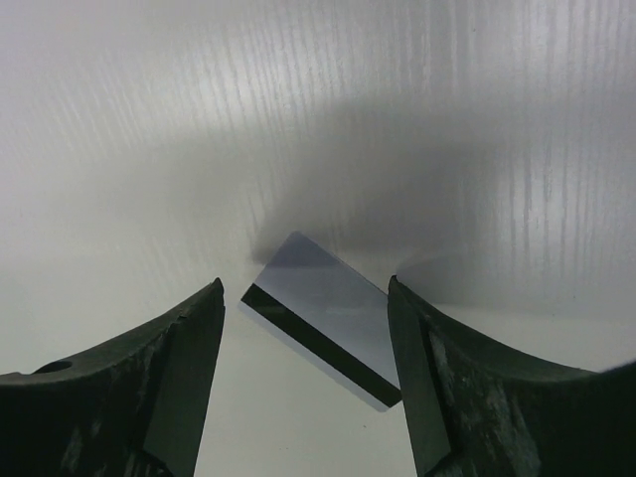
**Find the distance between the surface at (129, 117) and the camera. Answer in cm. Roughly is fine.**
15 cm

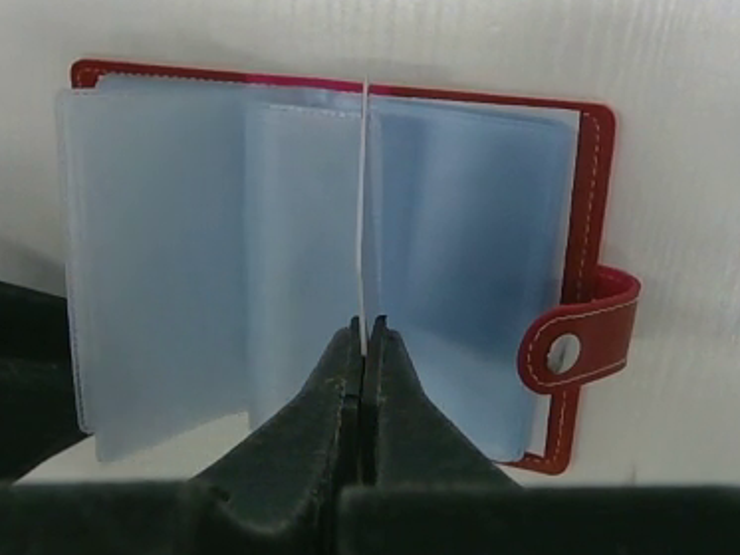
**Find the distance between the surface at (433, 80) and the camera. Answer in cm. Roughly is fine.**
20 cm

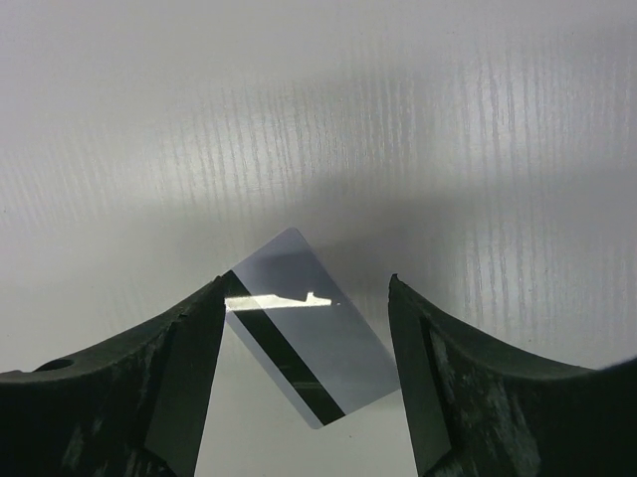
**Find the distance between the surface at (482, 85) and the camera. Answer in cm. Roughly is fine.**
14 cm

